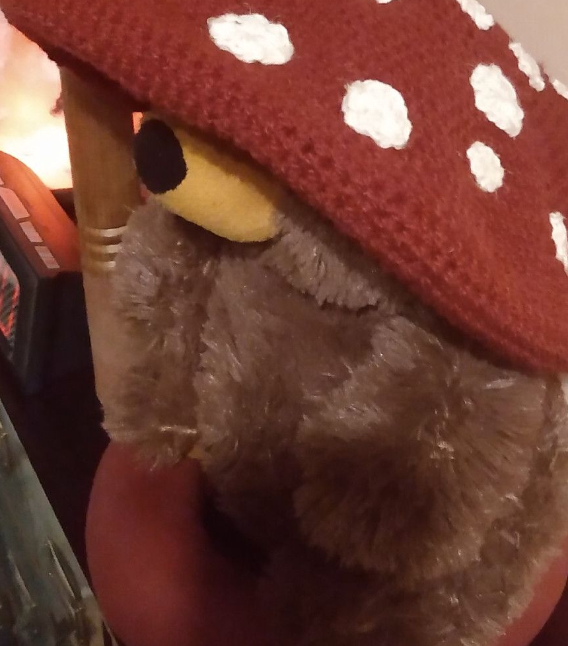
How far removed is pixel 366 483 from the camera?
40 cm

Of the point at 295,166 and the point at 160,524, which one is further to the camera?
the point at 160,524

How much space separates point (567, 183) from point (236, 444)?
21 centimetres

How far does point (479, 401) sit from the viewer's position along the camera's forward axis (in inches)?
16.3

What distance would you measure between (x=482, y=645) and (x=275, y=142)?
294 millimetres

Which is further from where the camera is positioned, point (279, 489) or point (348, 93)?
point (279, 489)

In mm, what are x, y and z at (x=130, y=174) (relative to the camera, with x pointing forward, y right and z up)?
(612, -100, 99)

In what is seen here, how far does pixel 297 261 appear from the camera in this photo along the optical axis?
427 millimetres

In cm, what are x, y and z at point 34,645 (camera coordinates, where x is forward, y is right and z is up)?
(102, -26, -34)

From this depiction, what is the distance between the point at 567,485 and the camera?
0.51 m

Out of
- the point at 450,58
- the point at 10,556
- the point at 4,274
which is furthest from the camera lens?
the point at 10,556

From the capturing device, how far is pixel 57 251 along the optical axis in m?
0.80

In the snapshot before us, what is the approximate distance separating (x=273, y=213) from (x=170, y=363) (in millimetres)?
161

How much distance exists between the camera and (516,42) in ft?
1.68

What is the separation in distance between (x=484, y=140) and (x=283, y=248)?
4.2 inches

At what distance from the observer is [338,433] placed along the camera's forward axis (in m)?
0.41

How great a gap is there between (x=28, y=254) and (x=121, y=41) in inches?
16.9

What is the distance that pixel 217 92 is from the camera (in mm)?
367

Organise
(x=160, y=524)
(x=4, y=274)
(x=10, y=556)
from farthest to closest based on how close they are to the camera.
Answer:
1. (x=10, y=556)
2. (x=4, y=274)
3. (x=160, y=524)

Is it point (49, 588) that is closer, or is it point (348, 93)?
point (348, 93)

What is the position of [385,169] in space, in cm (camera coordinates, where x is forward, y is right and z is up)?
(36, 4, 6)

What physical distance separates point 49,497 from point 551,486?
38 centimetres

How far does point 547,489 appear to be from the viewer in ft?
1.64
